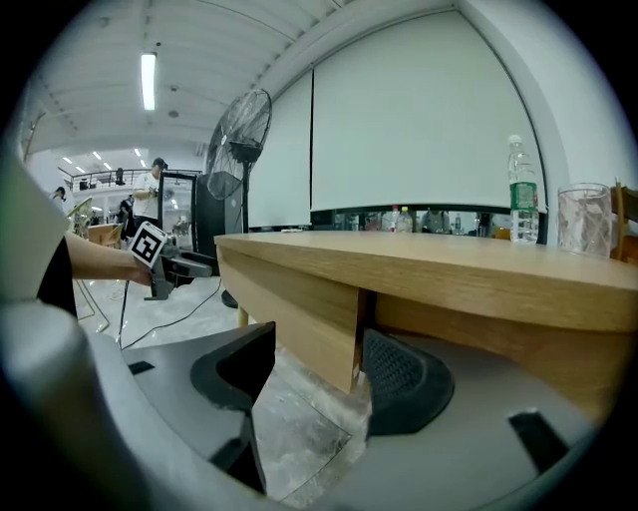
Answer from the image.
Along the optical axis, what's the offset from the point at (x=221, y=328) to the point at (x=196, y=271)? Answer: Roughly -34.5cm.
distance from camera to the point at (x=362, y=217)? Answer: Roughly 120.0cm.
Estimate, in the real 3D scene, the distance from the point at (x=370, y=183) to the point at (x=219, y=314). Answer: Roughly 128.9cm.
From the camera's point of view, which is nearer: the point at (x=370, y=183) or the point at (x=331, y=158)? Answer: The point at (x=370, y=183).
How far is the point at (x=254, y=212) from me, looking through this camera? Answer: Roughly 228.5cm.
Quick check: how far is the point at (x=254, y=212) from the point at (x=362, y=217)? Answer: Roughly 180.3cm.
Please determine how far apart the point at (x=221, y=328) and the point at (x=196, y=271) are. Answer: Roughly 52.4cm.
